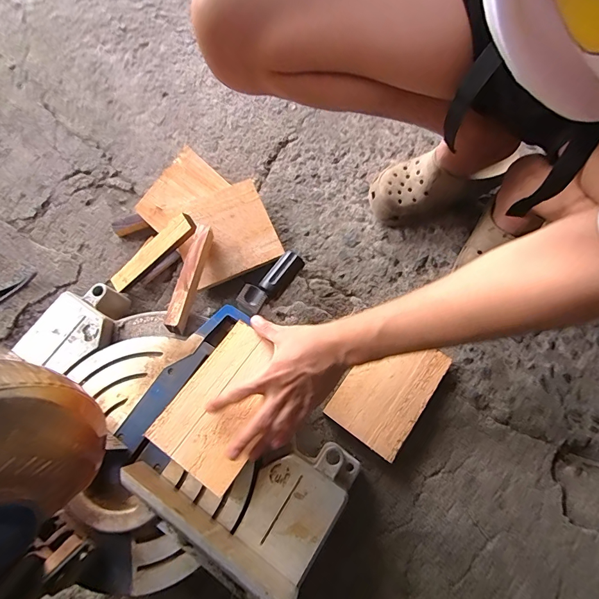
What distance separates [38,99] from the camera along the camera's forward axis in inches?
30.96

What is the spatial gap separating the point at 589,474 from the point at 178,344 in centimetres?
59.3

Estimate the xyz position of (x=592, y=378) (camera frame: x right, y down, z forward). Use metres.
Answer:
(0.435, 0.117, 0.543)

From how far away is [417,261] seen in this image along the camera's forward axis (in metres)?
0.61

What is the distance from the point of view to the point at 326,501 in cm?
41.9

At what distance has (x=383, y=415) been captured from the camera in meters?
0.52

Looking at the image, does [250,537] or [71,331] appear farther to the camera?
[71,331]

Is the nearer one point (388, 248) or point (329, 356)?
point (329, 356)

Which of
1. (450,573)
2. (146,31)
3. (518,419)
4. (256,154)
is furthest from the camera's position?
(146,31)

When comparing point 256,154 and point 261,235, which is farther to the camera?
point 256,154

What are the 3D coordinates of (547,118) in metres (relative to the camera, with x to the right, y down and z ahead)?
(0.286, -0.208, 0.422)

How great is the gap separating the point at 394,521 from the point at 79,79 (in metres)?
1.04

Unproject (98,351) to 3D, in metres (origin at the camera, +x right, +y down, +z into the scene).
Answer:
(-0.272, 0.071, 0.496)

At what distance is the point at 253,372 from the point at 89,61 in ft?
2.71

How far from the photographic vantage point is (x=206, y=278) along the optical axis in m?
0.58

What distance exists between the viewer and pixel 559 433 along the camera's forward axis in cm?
51.9

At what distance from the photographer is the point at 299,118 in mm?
730

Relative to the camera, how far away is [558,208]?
45.3 centimetres

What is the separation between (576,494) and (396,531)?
250mm

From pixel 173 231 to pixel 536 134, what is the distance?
0.51 meters

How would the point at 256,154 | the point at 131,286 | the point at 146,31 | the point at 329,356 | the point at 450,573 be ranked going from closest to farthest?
the point at 329,356 → the point at 450,573 → the point at 131,286 → the point at 256,154 → the point at 146,31

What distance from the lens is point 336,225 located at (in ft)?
2.10

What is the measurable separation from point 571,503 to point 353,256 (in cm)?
45.9
